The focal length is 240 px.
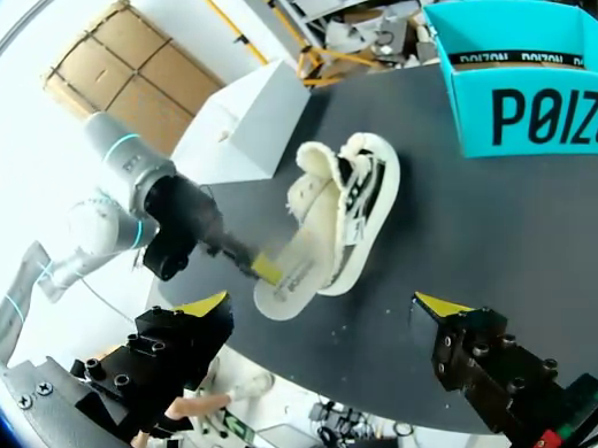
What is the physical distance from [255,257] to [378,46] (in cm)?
181.4

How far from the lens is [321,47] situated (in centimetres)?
204.5

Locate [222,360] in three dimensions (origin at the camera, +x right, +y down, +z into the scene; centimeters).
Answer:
(-52.6, 90.4, 138.8)

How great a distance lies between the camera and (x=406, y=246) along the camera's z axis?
0.306 metres

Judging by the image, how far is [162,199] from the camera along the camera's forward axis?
257 mm

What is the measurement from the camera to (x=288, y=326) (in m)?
0.363

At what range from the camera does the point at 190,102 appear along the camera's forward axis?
137.2 cm

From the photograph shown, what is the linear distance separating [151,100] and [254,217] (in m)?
1.292

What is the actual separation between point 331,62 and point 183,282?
238.7 cm

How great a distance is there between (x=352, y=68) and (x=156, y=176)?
7.039ft

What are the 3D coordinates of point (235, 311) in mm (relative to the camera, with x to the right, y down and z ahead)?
(-126, 170, 443)

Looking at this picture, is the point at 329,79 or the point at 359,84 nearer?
the point at 359,84

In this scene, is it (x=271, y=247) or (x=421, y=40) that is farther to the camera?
(x=421, y=40)

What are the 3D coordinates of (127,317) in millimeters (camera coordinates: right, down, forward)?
(-1140, 617, 1218)

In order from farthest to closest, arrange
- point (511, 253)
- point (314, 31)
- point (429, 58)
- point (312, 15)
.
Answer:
point (314, 31) → point (312, 15) → point (429, 58) → point (511, 253)

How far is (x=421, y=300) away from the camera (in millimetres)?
93

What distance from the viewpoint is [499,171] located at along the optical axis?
25.5cm

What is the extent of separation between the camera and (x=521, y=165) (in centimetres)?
23.3

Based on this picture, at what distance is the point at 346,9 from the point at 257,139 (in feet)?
7.762

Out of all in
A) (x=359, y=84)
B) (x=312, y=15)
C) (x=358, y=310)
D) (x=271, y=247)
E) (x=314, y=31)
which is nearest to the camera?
(x=358, y=310)

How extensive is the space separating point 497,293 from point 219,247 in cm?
33.5

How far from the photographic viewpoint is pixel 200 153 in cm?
53.3
